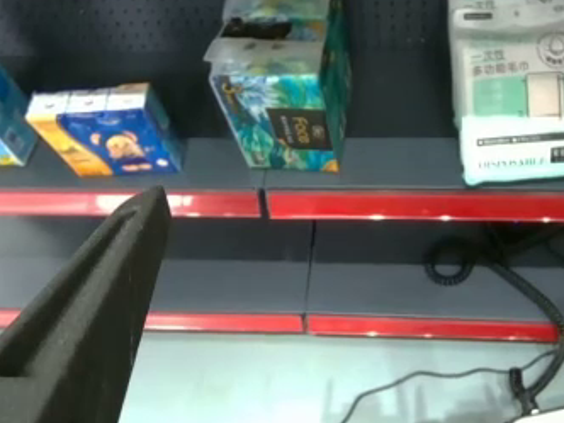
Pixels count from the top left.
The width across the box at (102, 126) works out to 0.163 m.
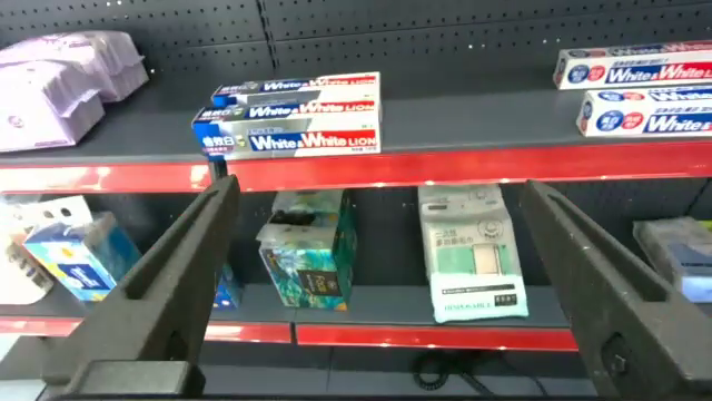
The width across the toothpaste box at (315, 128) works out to 0.061 m.
